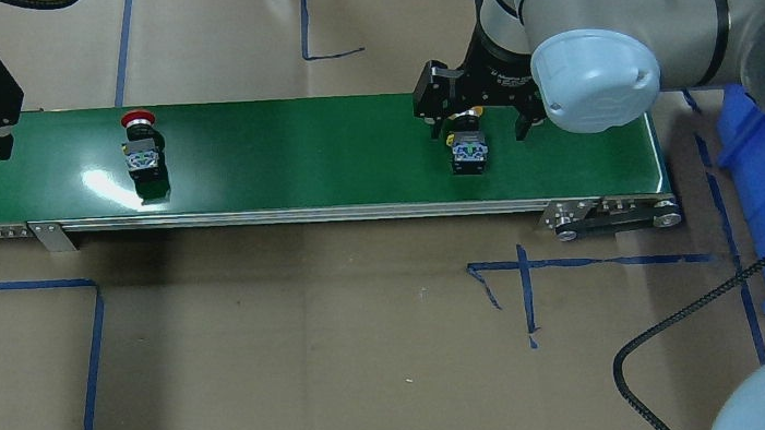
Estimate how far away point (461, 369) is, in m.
0.830
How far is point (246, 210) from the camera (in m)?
0.849
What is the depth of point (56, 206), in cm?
86.3
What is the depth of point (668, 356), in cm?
82.5
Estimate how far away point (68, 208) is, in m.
0.863
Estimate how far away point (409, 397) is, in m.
0.819
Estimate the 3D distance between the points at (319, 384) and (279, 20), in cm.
51.9
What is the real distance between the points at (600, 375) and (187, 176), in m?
0.503
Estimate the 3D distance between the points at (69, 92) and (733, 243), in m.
0.840
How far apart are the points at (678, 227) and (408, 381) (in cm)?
36.5
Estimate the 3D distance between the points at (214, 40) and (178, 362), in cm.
46.2
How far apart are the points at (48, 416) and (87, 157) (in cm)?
29.8
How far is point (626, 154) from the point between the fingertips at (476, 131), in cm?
17.4
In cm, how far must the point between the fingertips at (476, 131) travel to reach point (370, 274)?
19.6
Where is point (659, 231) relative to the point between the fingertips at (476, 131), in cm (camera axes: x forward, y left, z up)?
4.8, -22.2, -10.5
